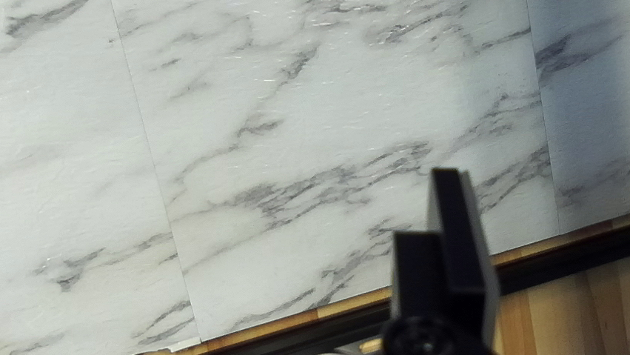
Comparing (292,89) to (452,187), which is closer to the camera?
(452,187)

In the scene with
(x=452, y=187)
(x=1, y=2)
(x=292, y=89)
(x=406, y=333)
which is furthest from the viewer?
(x=292, y=89)

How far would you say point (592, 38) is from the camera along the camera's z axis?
0.619 m

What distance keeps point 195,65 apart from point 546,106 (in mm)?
279

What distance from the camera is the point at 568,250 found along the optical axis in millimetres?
641

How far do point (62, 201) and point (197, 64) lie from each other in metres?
0.132

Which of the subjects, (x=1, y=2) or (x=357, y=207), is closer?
(x=1, y=2)

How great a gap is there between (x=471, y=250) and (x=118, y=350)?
496 mm

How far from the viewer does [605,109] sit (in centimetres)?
63.3

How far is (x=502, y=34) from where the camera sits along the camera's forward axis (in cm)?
60.1

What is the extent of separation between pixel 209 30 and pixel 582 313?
0.395m

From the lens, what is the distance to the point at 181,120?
555 millimetres

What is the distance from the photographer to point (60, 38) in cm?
52.9

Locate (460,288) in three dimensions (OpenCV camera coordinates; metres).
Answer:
(0.021, 0.016, 0.110)

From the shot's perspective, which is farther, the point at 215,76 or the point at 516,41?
the point at 516,41

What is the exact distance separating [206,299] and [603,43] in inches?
14.71

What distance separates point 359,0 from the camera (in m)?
0.571

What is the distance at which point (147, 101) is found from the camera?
21.58 inches

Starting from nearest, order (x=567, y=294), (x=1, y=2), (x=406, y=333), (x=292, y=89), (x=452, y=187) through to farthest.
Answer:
(x=406, y=333) → (x=452, y=187) → (x=1, y=2) → (x=292, y=89) → (x=567, y=294)

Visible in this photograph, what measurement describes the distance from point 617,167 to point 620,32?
0.112 meters

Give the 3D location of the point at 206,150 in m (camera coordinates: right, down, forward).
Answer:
(-0.076, -0.019, 0.563)

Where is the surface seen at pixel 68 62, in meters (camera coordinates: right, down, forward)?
(-0.164, -0.077, 0.532)

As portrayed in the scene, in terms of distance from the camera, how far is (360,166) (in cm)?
59.2
